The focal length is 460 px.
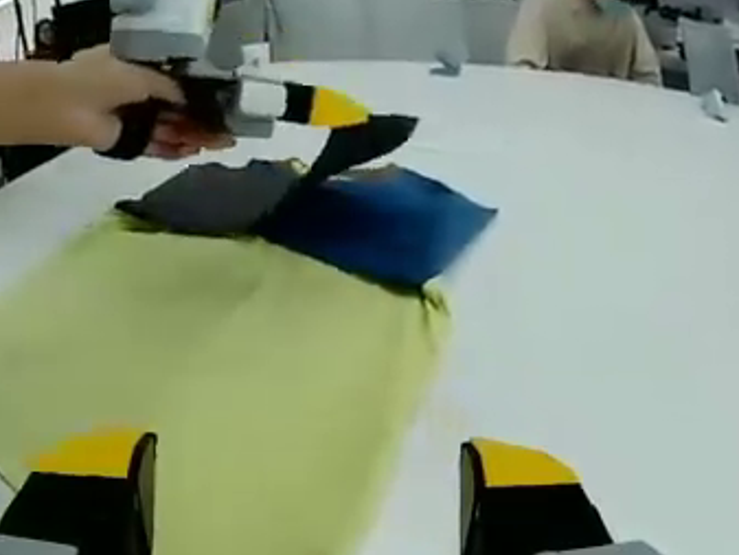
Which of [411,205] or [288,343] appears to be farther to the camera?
[411,205]

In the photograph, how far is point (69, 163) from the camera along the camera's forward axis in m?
0.625

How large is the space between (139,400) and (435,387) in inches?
6.83

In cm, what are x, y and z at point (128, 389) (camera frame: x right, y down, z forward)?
(-14.5, 7.3, 25.3)

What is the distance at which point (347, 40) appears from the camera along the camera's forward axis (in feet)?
8.085

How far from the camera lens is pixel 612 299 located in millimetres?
311

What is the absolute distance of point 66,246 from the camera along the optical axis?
1.300ft

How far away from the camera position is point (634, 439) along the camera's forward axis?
21.5cm

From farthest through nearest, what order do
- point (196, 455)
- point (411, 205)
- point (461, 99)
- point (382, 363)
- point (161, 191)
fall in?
1. point (461, 99)
2. point (161, 191)
3. point (411, 205)
4. point (382, 363)
5. point (196, 455)

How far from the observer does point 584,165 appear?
50.7 centimetres

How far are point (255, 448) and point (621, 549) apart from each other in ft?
0.644

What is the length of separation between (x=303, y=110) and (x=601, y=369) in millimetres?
249

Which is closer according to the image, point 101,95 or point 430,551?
point 430,551

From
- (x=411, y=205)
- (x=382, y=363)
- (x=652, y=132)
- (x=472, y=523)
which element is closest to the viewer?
(x=472, y=523)

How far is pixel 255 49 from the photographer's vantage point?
3.267 feet

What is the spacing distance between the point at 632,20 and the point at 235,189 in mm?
1309

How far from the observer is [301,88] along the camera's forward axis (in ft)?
0.914

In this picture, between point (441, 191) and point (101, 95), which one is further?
point (441, 191)

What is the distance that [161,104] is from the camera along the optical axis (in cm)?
27.3

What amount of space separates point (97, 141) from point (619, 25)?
1.385 meters

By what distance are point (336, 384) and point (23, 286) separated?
0.312 metres

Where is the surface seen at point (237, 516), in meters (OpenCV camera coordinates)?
(-0.056, 0.114, 0.191)

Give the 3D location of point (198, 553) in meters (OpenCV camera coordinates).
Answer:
(-0.070, 0.128, 0.174)
